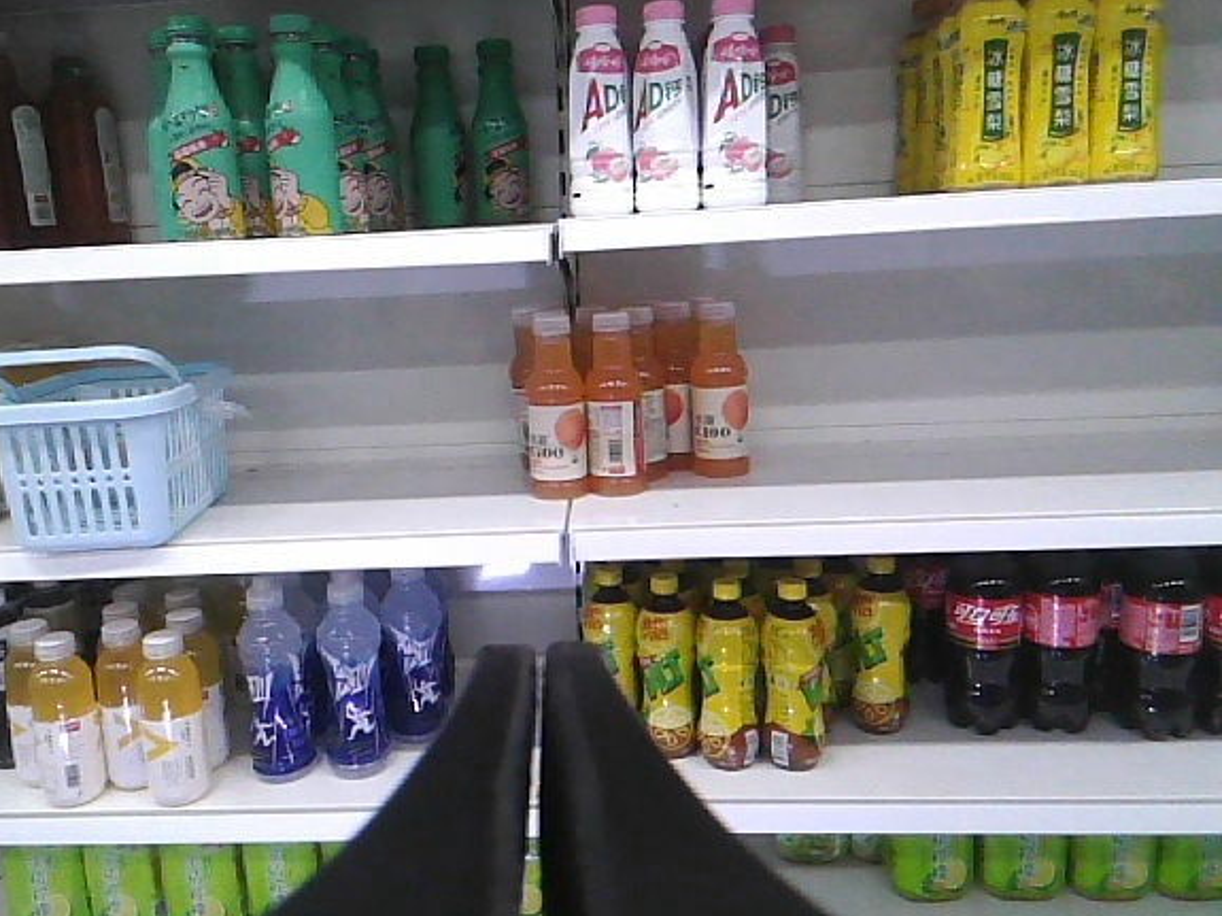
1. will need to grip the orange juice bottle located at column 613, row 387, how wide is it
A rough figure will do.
The orange juice bottle located at column 613, row 387: about 6 cm.
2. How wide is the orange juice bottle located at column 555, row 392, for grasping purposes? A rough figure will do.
About 6 cm, judging by the image.
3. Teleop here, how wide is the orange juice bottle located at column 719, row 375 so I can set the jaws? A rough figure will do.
Roughly 6 cm.
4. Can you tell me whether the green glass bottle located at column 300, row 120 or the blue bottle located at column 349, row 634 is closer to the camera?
Going with the green glass bottle.
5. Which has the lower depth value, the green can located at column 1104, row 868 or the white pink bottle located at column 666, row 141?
the white pink bottle
